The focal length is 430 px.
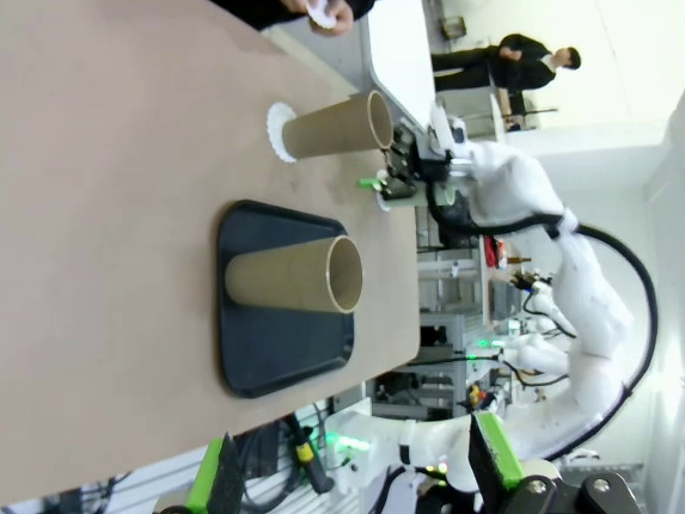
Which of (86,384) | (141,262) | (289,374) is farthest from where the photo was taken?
(289,374)

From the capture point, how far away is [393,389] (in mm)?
3007

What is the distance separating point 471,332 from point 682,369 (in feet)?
7.110

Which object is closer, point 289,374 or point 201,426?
point 201,426

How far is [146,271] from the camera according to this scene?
0.424m

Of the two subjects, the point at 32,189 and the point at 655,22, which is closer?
the point at 32,189

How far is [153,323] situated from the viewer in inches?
16.89

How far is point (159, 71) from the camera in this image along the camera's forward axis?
1.426 ft

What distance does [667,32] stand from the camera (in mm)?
3154

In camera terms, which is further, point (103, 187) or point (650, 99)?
point (650, 99)

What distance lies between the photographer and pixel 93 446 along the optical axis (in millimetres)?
347

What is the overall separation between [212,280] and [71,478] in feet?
0.929

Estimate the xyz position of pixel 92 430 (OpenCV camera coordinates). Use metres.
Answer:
(-0.242, 0.168, 0.349)

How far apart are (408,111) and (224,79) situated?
2.414ft

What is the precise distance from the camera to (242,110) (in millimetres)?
562

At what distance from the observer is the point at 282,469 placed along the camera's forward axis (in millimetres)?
860

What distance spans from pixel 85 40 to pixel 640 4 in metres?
5.188

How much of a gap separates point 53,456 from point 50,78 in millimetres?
352

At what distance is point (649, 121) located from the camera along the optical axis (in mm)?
2905

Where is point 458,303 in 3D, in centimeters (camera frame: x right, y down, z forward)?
(90.3, 35.4, 328.7)

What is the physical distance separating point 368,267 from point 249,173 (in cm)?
39.2

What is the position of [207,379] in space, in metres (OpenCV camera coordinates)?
(-0.163, 0.148, 0.493)

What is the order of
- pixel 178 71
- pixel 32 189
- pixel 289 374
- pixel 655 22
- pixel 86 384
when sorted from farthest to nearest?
pixel 655 22 → pixel 289 374 → pixel 178 71 → pixel 86 384 → pixel 32 189
